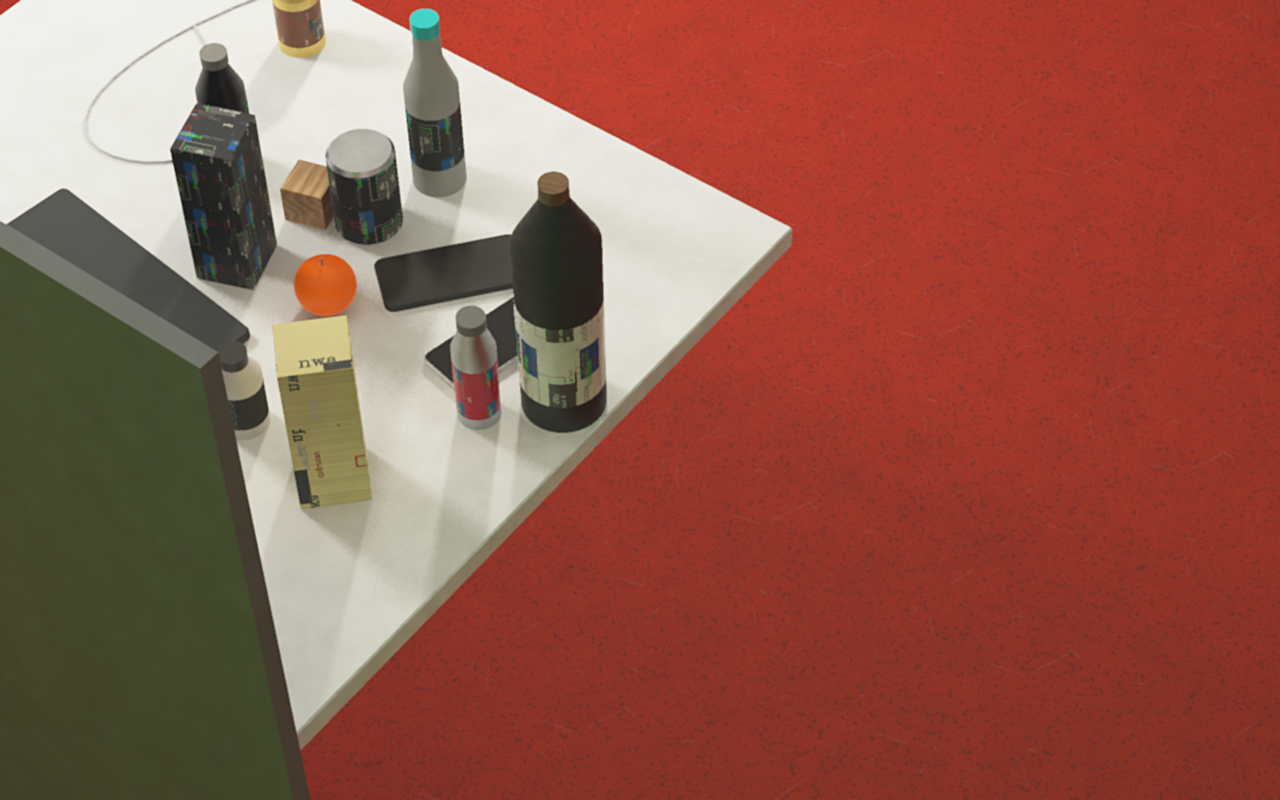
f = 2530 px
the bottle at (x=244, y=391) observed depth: 249 centimeters
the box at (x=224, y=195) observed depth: 257 centimeters
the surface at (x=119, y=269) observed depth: 268 centimeters
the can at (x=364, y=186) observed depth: 265 centimeters
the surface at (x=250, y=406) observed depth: 251 centimeters
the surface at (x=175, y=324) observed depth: 263 centimeters
